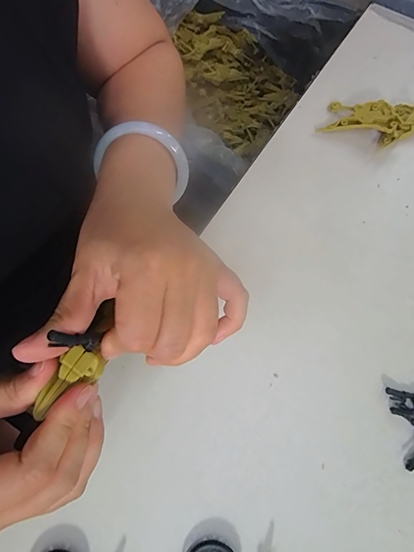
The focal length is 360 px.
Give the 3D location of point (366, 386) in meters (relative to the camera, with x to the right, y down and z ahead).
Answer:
(0.126, 0.085, 0.294)

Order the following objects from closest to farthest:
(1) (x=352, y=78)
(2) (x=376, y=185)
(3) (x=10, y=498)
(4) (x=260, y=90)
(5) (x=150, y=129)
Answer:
(3) (x=10, y=498), (5) (x=150, y=129), (2) (x=376, y=185), (1) (x=352, y=78), (4) (x=260, y=90)

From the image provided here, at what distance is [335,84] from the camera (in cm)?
39.8

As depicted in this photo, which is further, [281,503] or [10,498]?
[281,503]

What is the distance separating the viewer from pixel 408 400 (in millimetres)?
289

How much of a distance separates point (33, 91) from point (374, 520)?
0.46 m

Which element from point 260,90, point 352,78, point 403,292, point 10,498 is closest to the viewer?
point 10,498

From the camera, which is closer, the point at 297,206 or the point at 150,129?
the point at 150,129

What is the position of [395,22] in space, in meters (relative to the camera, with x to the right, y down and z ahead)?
(0.242, -0.326, 0.440)

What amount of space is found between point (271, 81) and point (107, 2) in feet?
2.13

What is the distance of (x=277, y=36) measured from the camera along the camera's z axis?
699mm

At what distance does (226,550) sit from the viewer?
0.25 meters

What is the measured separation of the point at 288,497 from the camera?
269mm

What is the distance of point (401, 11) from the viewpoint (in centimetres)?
44.5

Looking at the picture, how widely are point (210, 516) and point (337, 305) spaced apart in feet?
0.61

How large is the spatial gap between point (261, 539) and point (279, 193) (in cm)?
27.4

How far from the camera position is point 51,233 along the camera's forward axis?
393 millimetres

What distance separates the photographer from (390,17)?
0.44 m

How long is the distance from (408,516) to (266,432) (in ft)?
0.35

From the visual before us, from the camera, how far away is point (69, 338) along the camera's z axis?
17.1 centimetres

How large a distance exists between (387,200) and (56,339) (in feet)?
1.07

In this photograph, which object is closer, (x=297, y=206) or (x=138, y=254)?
(x=138, y=254)

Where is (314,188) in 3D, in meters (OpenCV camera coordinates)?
(0.107, -0.088, 0.354)
